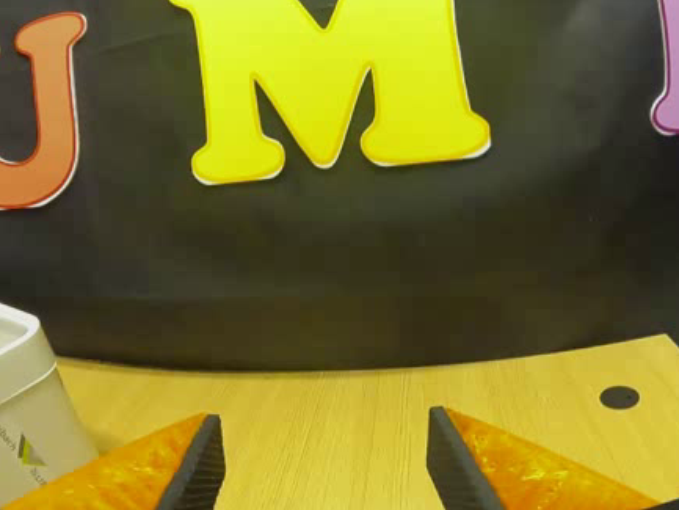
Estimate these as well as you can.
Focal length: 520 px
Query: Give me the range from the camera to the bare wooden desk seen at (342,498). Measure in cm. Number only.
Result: 50.5
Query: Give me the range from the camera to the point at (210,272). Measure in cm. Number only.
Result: 65.9
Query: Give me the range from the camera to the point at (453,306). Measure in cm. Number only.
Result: 67.0
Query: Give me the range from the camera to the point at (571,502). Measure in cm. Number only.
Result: 9.0
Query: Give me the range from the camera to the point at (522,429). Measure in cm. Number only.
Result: 58.6
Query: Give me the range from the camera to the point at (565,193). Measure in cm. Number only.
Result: 57.8
